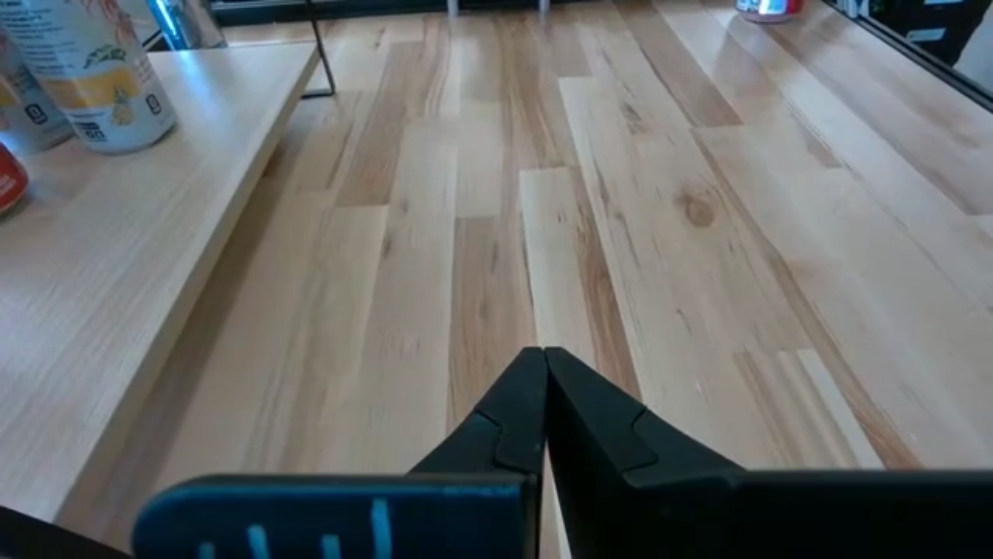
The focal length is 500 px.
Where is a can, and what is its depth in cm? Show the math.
Position in the image: (73, 38)
Edges: (48, 90), (136, 34)
Size in the image = √((136 − 48)² + (90 − 34)²) = 104 px
Actual size ≈ 5.7 cm
Distance = focal length × actual size / size in the image = 500 × 5.7 / 104 = 27.4 cm
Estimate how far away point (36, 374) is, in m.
0.194
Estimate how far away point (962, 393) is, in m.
0.218
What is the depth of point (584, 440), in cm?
7.3
